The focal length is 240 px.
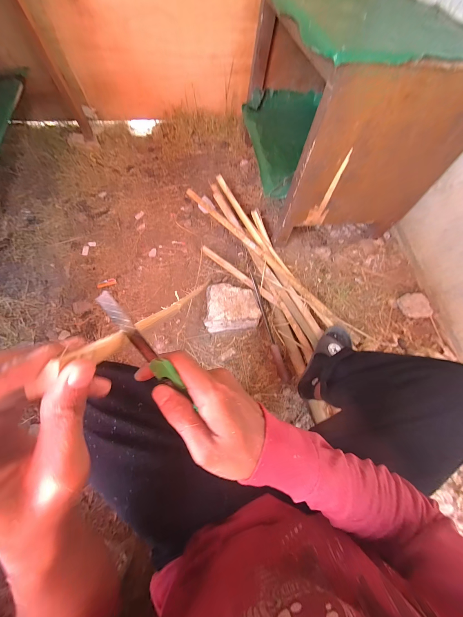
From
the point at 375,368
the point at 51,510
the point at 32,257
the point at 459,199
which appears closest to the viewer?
the point at 51,510

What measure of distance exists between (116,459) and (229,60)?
71.11 inches

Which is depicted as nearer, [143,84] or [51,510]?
[51,510]

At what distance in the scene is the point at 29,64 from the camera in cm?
118.2

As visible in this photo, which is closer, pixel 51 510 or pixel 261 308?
pixel 51 510

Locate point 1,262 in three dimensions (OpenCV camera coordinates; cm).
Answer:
(-95.8, -19.3, 100.6)

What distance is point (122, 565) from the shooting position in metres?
0.615

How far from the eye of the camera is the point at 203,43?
1239 mm

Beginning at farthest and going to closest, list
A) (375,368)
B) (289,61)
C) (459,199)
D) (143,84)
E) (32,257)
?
(143,84)
(289,61)
(32,257)
(459,199)
(375,368)

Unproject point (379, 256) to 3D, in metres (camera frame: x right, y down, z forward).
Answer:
(0.666, -0.236, 1.082)

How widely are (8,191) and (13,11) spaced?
28.46 inches

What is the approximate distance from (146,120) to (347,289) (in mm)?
1587

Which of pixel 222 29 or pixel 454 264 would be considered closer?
pixel 454 264

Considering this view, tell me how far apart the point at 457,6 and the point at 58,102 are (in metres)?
1.819

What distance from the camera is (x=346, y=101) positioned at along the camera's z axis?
0.593 meters

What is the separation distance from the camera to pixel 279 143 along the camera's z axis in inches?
44.86

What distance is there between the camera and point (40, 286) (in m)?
0.975

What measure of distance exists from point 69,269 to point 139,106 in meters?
1.199

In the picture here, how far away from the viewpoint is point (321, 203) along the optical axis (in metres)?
0.875

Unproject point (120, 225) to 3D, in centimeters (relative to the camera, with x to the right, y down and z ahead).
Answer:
(-52.5, -39.3, 114.1)

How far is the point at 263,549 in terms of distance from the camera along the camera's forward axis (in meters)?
0.306

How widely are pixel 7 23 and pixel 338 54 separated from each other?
4.898ft

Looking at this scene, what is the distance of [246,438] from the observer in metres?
0.188
